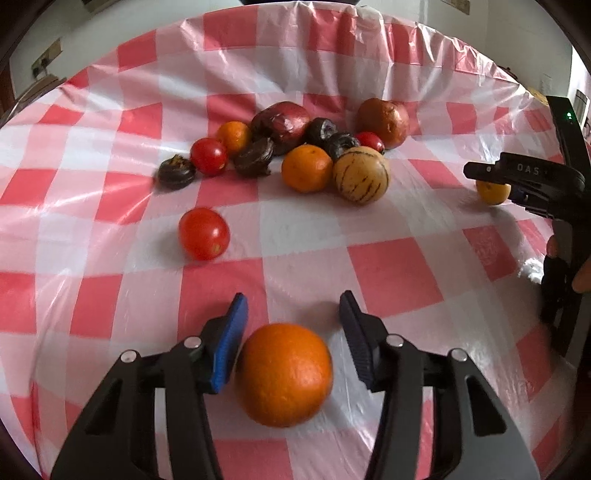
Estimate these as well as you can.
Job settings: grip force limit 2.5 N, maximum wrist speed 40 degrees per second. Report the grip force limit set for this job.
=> The grip force limit is 2.5 N.
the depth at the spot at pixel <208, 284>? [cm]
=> 14cm
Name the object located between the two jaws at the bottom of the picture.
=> An orange
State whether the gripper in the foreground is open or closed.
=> Open
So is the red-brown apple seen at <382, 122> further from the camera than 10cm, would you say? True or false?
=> true
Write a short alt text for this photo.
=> A gripper reaches toward a fruit on a checked tablecloth, with more produce grouped behind it.
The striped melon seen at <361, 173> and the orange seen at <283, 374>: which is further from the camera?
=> the striped melon
